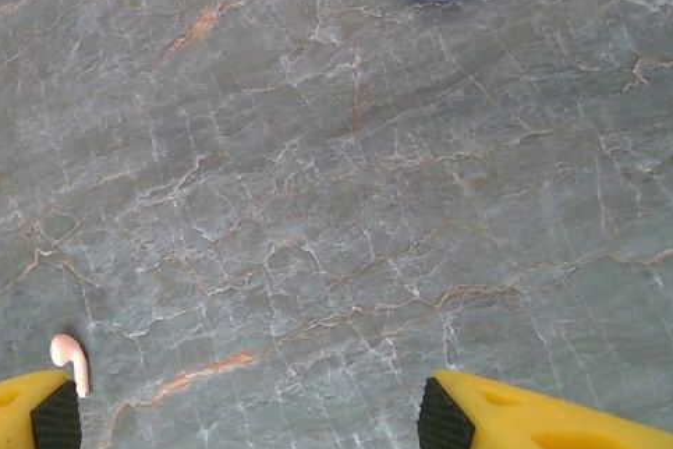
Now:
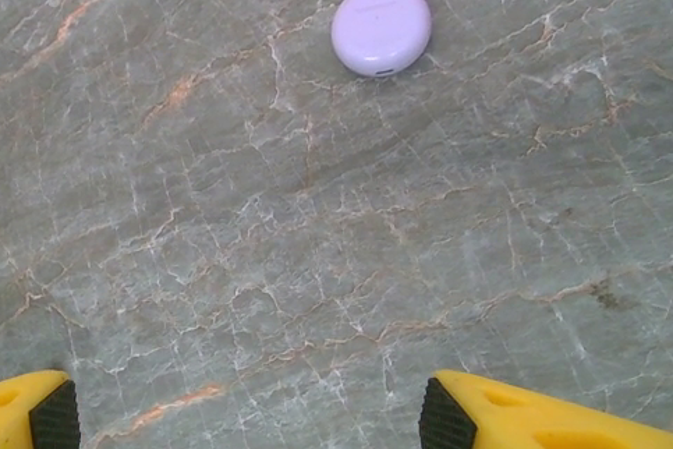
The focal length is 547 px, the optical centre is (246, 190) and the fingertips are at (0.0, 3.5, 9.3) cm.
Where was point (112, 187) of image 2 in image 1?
[128, 132]
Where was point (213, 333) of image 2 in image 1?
[246, 296]
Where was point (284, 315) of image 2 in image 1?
[327, 276]
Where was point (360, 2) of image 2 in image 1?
out of view
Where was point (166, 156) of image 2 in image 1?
[189, 96]
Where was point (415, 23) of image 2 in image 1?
out of view
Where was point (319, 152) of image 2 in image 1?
[369, 90]
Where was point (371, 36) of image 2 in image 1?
out of view
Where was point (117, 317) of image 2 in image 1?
[137, 276]
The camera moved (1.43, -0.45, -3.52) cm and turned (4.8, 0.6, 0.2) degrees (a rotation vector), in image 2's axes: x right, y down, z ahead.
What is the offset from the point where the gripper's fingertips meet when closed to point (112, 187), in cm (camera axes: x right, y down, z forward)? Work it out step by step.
Same point in image 1: (128, 132)
Lens distortion: small
Corrected for the turn = (128, 132) rotated by (-4.8, -0.6, -0.2) degrees = (123, 178)
Disparity in x = 123 − 112 = 11 px
Pixels from centre = 123 − 246 = -123 px
Depth = (focal length × move right − pixels from centre × move ahead) / disparity = (547 × 1.43 − (-123) × (-3.52)) / 11 = (782.21 − 432.96) / 11 = 349.25 / 11 = 31.8 cm
Right of the camera = (x − centre x) × depth / focal length = (112 − 246) × 31.8 / 547 = -7.8 cm
Down from the camera = (y − centre y) × depth / focal length = (187 − 190) × 31.8 / 547 = -0.2 cm
Offset = (right, down, depth) − fingertips = (-7.8, -0.2, 31.8) − (0.0, 3.5, 9.3) = (-7.8, -3.7, 22.5) cm
Between the fingers? no
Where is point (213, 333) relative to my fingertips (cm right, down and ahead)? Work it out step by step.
Same point in image 1: (246, 296)
Lens distortion: small
Corrected for the turn = (246, 296) rotated by (-4.8, -0.6, -0.2) degrees = (241, 344)
Disparity in x = 241 − 213 = 28 px
Pixels from centre = 241 − 246 = -5 px
Depth = (focal length × move right − pixels from centre × move ahead) / disparity = (547 × 1.43 − (-5) × (-3.52)) / 28 = (782.21 − 17.6) / 28 = 764.61 / 28 = 27.3 cm
Right of the camera = (x − centre x) × depth / focal length = (213 − 246) × 27.3 / 547 = -1.6 cm
Down from the camera = (y − centre y) × depth / focal length = (333 − 190) × 27.3 / 547 = 7.1 cm
Offset = (right, down, depth) − fingertips = (-1.6, 7.1, 27.3) − (0.0, 3.5, 9.3) = (-1.6, 3.6, 18.0) cm
Between the fingers? no
